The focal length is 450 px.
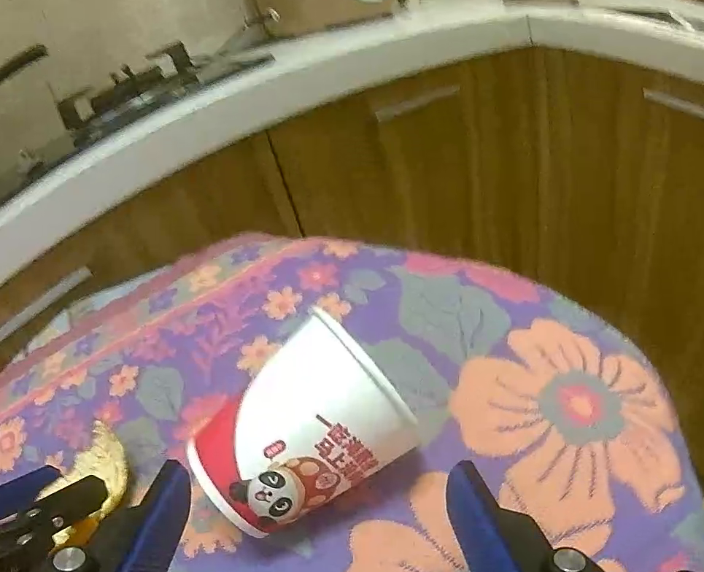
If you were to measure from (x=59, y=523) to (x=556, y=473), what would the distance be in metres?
0.221

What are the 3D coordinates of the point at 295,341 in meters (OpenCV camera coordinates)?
(-0.021, 0.020, 0.164)

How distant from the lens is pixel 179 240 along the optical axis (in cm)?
44.6

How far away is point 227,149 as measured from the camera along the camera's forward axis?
43.6 cm

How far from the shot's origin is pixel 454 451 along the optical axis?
18.0 cm

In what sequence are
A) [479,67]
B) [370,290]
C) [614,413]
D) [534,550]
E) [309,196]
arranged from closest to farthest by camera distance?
[534,550] < [614,413] < [370,290] < [309,196] < [479,67]

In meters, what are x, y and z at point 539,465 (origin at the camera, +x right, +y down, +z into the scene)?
(0.079, 0.071, 0.164)

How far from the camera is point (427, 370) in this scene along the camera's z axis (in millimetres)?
216

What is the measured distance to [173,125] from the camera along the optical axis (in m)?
0.383

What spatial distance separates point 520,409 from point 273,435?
111mm

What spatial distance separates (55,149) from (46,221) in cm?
22.0

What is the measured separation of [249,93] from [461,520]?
422 mm

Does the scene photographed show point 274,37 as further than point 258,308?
Yes

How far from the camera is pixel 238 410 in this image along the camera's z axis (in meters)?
0.154

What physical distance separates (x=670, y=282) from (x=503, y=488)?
24.61 inches

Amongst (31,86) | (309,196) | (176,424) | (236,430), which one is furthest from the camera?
(31,86)

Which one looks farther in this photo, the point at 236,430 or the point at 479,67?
the point at 479,67

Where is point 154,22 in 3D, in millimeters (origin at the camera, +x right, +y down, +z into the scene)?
(-398, -581, 773)

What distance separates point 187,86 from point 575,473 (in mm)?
568

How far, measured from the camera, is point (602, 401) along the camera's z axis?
0.178 meters

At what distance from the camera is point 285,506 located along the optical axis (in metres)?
0.144

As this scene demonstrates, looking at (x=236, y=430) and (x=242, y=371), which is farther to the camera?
(x=242, y=371)

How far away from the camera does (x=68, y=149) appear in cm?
43.8
